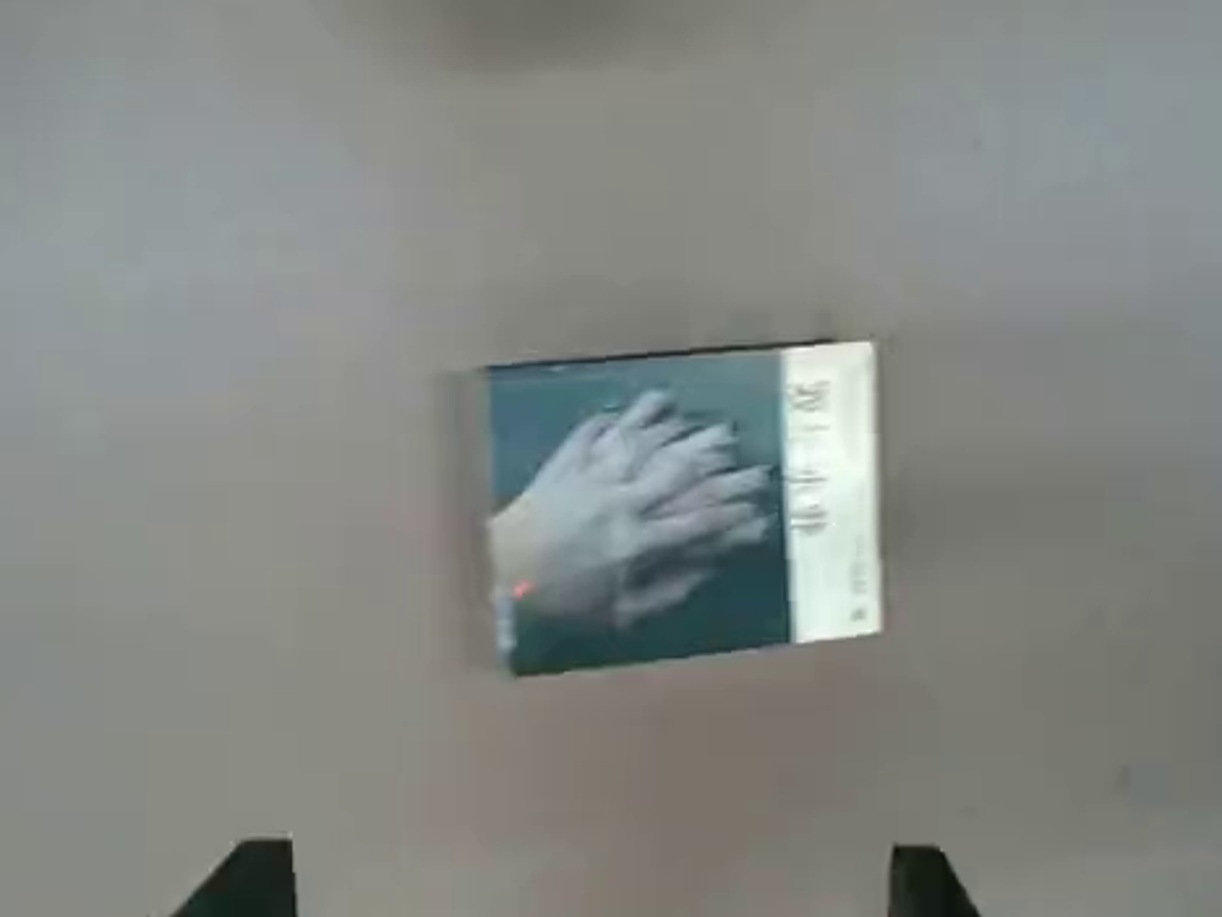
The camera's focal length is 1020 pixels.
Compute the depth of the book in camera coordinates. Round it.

21 inches from the camera.

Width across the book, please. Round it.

Approximately 8 inches.

